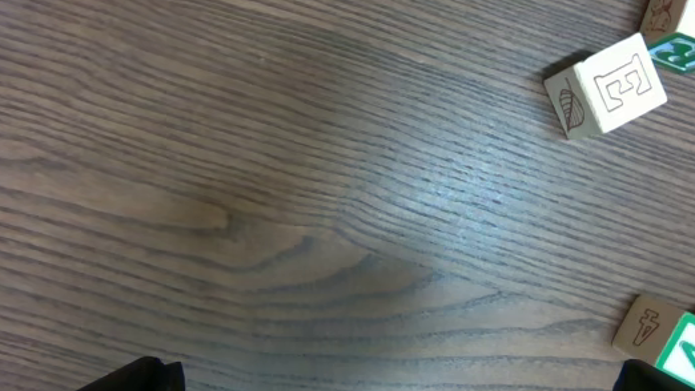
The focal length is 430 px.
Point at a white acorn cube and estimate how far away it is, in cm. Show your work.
Pixel: (606, 91)
Opposite edges: (589, 57), (623, 124)
Size in pixels = sqrt((623 - 589)**2 + (124 - 57)**2) = 75 px
True size ~ 3.0 cm
Depth = focal length * true size / size in pixels = 430 * 3.0 / 75 = 17.2 cm
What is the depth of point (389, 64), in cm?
19.5
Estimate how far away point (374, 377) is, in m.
0.207
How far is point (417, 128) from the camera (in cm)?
19.8
